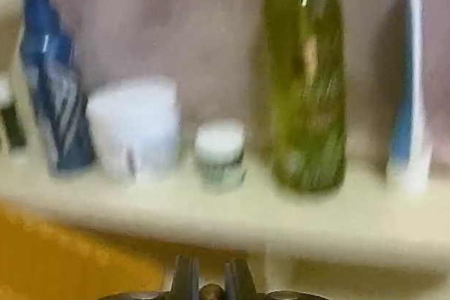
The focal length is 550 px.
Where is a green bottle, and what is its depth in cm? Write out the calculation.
Pixel: (304, 89)
Edges: (261, 47), (344, 44)
Apparent size = sqrt((344 - 261)**2 + (47 - 44)**2) = 83 px
Actual size ~ 4.9 cm
Depth = focal length * actual size / apparent size = 550 * 4.9 / 83 = 32.5 cm
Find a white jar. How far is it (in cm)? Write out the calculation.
Pixel: (136, 129)
Edges: (91, 137), (180, 122)
Apparent size = sqrt((180 - 91)**2 + (137 - 122)**2) = 90 px
Actual size ~ 6.1 cm
Depth = focal length * actual size / apparent size = 550 * 6.1 / 90 = 37.3 cm
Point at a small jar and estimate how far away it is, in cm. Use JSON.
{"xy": [221, 155], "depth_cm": 35.7}
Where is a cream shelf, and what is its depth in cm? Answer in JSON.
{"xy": [284, 213], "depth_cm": 33.0}
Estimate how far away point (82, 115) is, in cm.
39.8
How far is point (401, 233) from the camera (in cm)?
29.4
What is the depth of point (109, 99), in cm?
38.1
